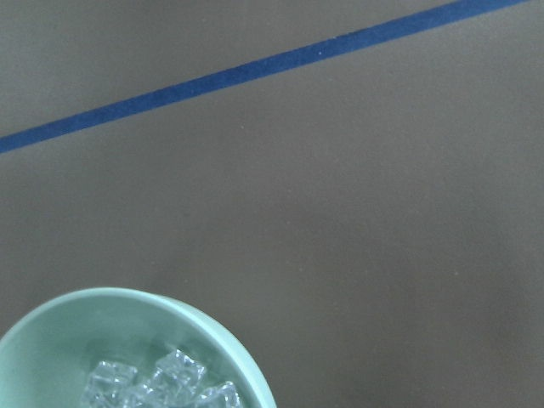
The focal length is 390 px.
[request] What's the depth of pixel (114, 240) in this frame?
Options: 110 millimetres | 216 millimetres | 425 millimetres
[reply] 216 millimetres
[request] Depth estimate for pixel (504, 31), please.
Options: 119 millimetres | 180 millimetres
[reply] 180 millimetres
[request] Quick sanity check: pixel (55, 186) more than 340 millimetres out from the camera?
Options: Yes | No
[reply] No
